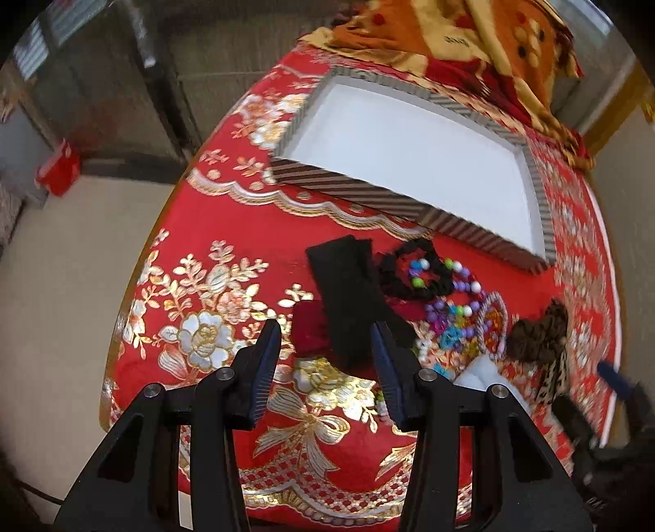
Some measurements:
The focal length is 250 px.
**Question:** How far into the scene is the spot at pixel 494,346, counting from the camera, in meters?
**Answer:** 0.196 meters

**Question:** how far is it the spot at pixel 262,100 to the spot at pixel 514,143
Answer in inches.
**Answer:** 15.4 inches

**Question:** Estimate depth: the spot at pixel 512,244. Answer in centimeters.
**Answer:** 19.8 centimeters

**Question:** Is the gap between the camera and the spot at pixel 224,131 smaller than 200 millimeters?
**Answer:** no

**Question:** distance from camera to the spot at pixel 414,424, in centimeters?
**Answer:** 6.4 centimeters

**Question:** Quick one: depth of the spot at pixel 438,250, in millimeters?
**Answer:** 228 millimeters

